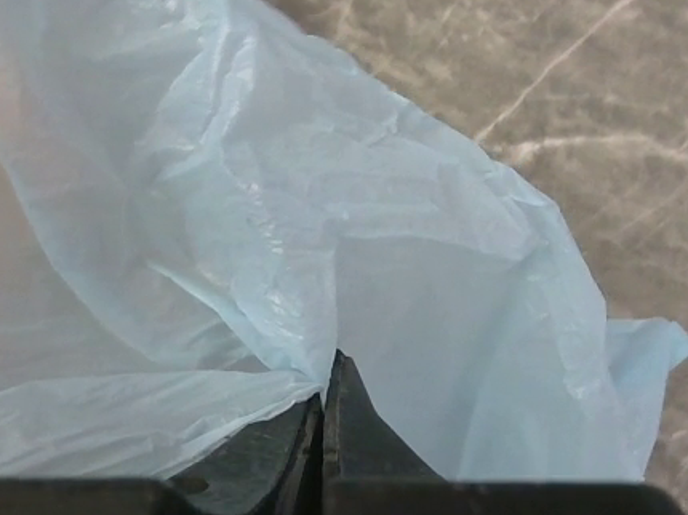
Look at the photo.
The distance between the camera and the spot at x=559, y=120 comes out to forty-one centimetres.
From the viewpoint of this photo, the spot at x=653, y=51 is forty-two centimetres away.
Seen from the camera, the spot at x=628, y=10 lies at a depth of forty-two centimetres.
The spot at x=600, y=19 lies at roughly forty-two centimetres from the camera.
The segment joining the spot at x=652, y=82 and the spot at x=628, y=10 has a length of five centimetres.
